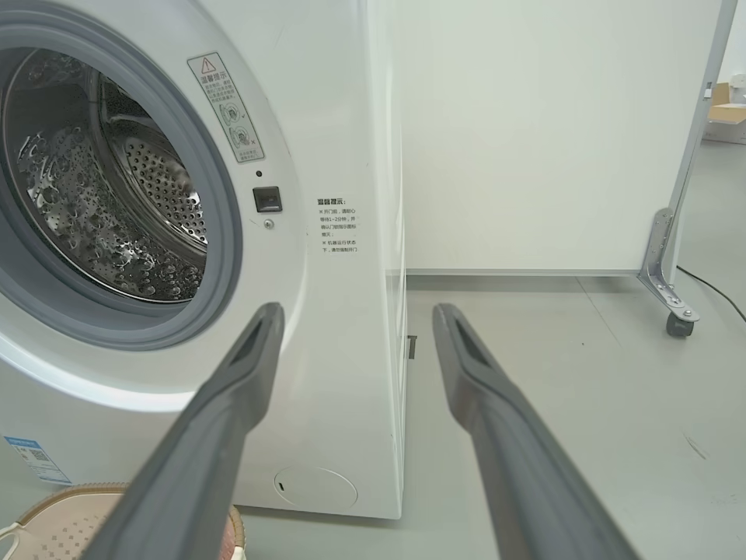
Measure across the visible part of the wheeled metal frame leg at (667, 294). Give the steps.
True size ~ 23.4 cm
Edge pixels: (652, 225), (677, 336)
Size in pixels = sqrt((677 - 652)**2 + (336 - 225)**2) = 114 px
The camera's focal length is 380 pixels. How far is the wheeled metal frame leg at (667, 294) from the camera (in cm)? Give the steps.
Distance = focal length * true size / size in pixels = 380 * 23.4 / 114 = 78.0 cm
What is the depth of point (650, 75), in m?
0.65
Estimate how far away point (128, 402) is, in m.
0.43
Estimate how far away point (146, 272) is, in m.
0.63
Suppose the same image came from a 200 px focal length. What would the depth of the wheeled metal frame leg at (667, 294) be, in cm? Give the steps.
Distance = focal length * true size / size in pixels = 200 * 23.4 / 114 = 41.1 cm
